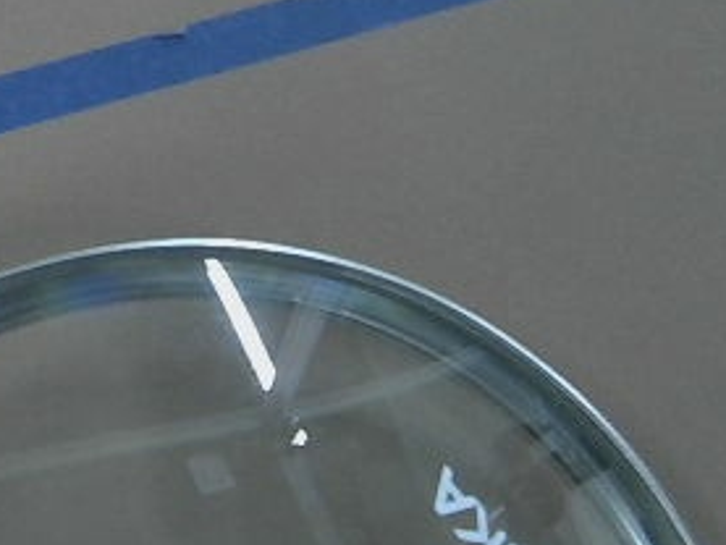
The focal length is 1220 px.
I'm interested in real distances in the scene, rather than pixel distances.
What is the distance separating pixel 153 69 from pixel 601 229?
0.279ft

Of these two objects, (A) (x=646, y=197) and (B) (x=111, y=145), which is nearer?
(B) (x=111, y=145)

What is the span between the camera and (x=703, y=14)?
235 millimetres

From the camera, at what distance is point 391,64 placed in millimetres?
221

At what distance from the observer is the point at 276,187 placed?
21.5 centimetres

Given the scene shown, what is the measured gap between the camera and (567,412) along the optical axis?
0.708 feet

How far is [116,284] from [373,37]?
0.213 feet

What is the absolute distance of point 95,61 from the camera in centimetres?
21.0

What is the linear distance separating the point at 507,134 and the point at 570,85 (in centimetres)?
1.5

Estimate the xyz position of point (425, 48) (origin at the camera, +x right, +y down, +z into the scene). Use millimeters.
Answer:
(11, -41, 223)

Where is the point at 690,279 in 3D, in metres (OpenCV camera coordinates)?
(0.058, 0.001, 0.230)

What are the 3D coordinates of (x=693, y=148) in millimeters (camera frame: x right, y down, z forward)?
(59, -23, 232)

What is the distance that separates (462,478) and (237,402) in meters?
0.04

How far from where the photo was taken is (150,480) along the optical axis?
0.20 meters

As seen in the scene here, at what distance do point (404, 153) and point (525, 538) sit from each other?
0.224 feet

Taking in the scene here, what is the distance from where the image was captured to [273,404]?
0.21 metres

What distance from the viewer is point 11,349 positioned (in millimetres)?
200

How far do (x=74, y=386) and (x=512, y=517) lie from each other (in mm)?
76

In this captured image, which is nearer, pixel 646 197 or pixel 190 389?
pixel 190 389

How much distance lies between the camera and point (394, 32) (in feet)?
0.73
